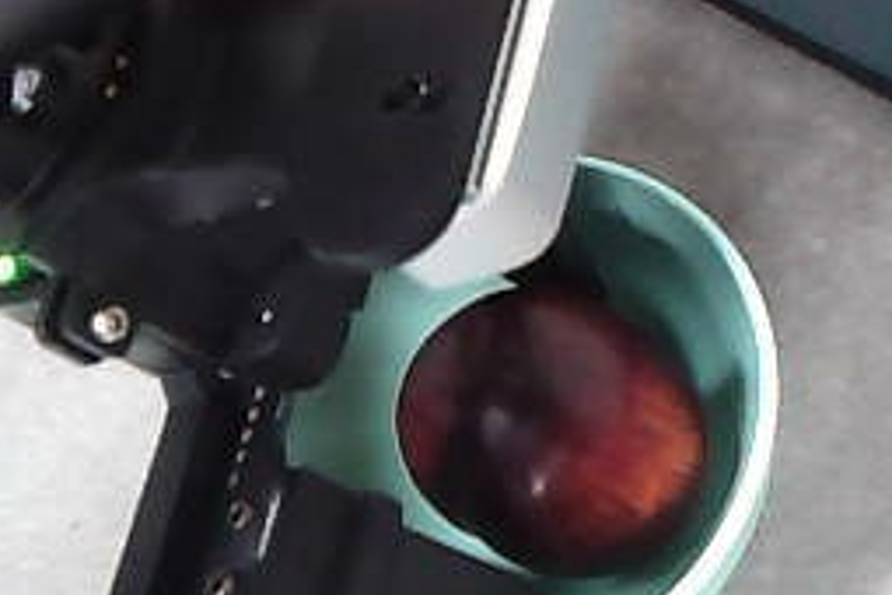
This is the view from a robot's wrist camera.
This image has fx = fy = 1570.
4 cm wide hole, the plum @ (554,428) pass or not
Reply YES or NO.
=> NO
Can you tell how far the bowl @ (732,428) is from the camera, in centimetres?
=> 31.8 cm
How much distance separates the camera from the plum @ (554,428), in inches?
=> 12.0 in
